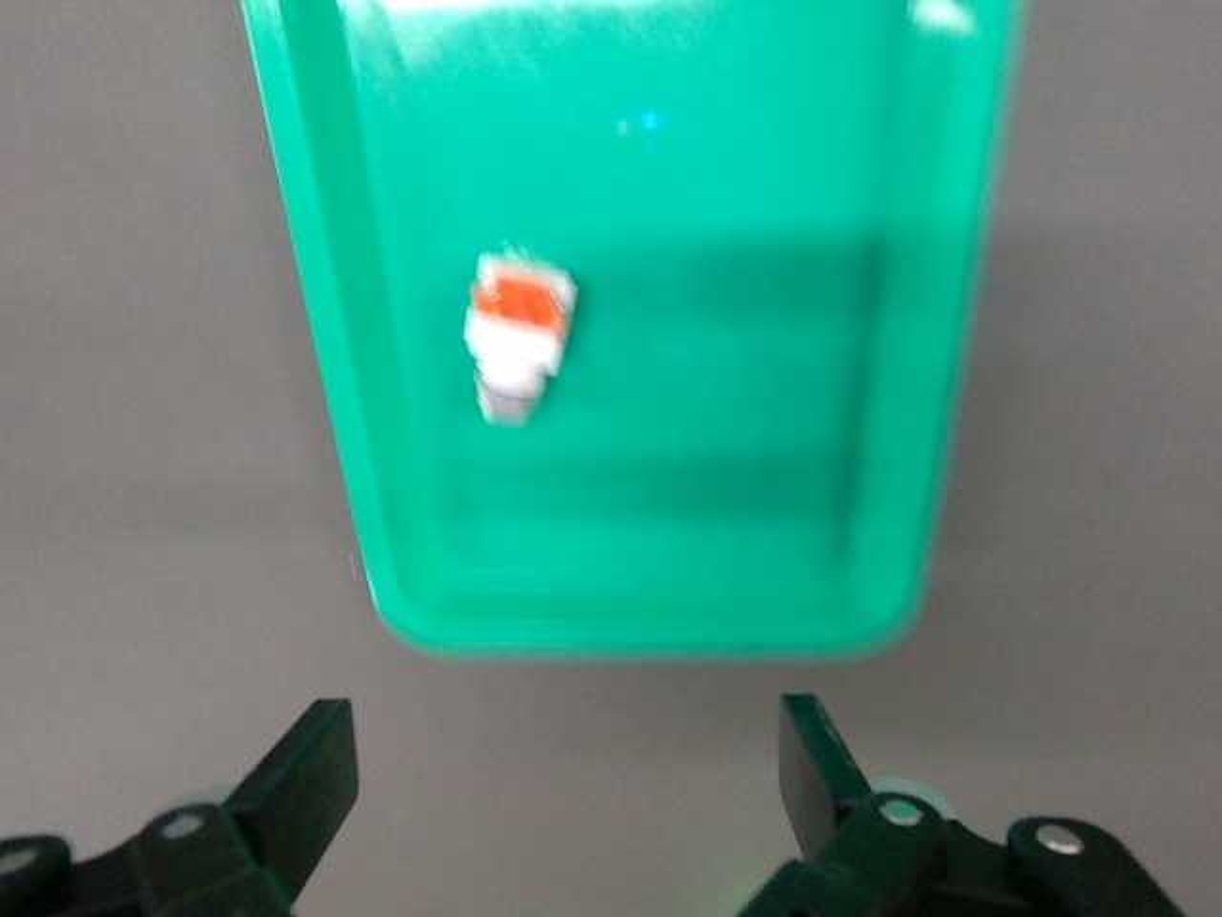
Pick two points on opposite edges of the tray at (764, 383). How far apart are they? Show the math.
Physical span ≈ 26.4 cm
Edges: (312, 328), (967, 328)
Apparent span = 967 - 312 = 655 px
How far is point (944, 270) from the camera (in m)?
0.282
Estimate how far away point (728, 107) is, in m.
0.287
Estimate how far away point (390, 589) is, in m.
0.361
